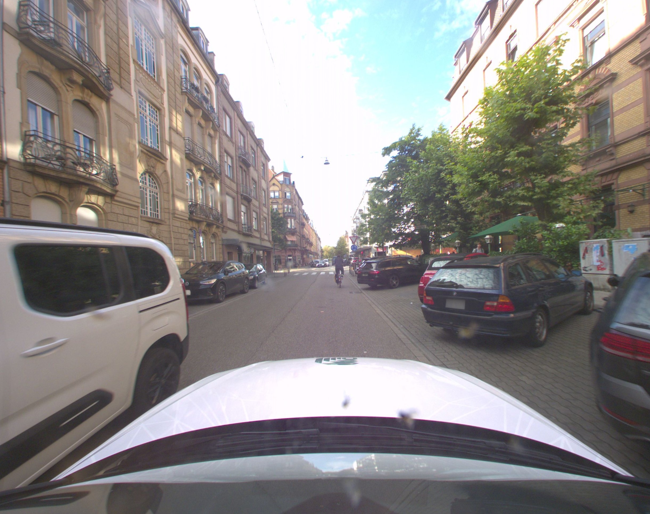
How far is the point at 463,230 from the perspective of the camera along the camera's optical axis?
612 inches

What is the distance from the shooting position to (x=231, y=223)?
22.0 m

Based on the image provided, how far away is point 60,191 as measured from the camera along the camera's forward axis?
8167mm

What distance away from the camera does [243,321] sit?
21.8 ft

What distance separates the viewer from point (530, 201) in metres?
10.00

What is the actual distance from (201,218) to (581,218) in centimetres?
1846

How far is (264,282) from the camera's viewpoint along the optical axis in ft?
57.4

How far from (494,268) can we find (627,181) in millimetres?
9209

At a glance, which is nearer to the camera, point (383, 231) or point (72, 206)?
point (72, 206)

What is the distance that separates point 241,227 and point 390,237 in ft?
44.5

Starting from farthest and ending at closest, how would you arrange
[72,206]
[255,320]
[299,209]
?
[299,209]
[72,206]
[255,320]

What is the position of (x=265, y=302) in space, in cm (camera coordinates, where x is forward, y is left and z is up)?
(978, 226, -169)

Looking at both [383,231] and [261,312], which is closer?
[261,312]

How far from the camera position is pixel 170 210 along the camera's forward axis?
13665mm

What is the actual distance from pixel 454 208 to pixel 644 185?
7.53 m

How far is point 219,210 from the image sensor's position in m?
19.8

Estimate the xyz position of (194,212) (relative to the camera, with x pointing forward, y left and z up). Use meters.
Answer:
(15.39, 7.66, 2.54)

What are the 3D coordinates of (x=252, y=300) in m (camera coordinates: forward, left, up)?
(10.21, 2.85, -1.71)

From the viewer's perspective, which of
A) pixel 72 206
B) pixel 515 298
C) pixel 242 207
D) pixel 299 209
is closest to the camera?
pixel 515 298

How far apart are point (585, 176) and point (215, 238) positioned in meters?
20.1

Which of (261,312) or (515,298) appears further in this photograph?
(261,312)

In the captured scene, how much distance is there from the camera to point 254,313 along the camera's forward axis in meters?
7.73

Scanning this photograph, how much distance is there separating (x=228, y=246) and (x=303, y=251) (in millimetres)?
51376
